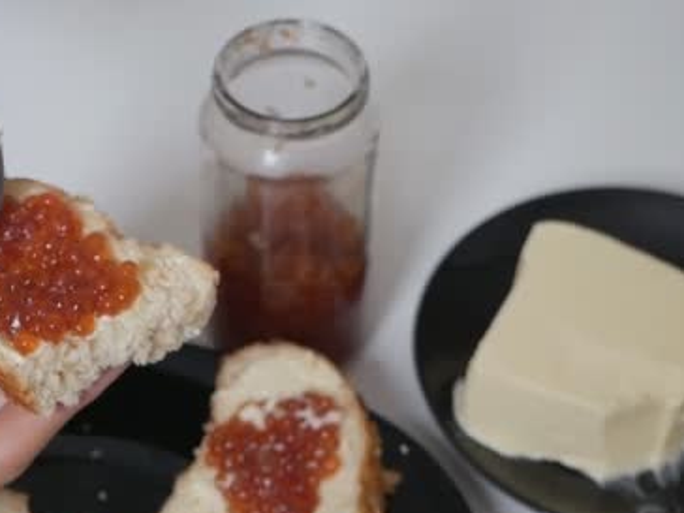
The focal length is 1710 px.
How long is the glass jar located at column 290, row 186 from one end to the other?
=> 0.105 m
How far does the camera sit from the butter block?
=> 0.548 m
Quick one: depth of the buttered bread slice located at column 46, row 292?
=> 0.489 m
